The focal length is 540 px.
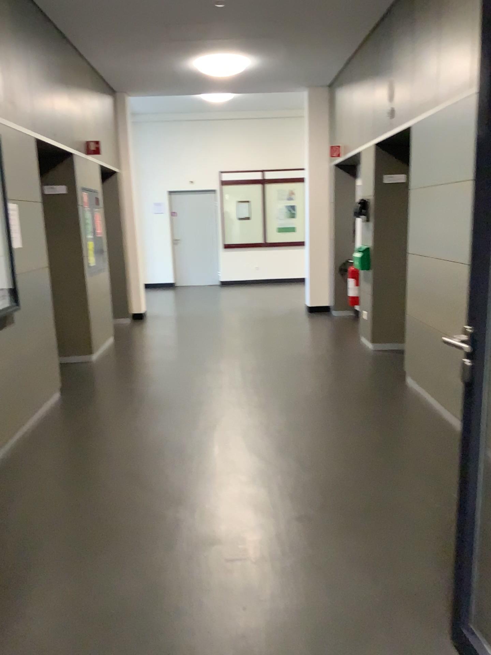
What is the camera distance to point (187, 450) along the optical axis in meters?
3.40

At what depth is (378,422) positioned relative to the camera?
3.78 meters

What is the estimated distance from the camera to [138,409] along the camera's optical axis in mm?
4168

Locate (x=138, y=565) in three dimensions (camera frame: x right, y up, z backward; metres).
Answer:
(-0.45, -1.01, -2.29)

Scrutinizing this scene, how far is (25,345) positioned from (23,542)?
1.75m

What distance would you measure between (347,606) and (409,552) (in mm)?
452

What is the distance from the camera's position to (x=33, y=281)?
4.04 m

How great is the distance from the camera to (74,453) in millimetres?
3418

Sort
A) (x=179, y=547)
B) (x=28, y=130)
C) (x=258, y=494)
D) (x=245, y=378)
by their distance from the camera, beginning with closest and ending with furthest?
(x=179, y=547), (x=258, y=494), (x=28, y=130), (x=245, y=378)

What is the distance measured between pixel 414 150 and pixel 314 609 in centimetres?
334

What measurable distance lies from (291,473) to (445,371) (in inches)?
57.1

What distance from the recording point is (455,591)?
5.82 ft

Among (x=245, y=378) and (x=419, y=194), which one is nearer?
(x=419, y=194)

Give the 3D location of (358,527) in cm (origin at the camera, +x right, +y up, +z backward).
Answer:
(52, -93, -252)

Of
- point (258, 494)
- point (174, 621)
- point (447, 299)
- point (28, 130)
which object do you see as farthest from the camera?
point (28, 130)

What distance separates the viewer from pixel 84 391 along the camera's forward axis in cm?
461

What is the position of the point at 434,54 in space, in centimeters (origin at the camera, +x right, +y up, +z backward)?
(128, 184, -369)

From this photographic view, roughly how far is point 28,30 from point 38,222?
4.48ft

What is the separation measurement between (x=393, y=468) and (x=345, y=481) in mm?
326

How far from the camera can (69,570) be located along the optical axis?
7.44 ft

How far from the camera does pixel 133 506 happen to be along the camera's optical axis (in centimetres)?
275

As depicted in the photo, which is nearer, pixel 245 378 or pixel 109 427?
pixel 109 427
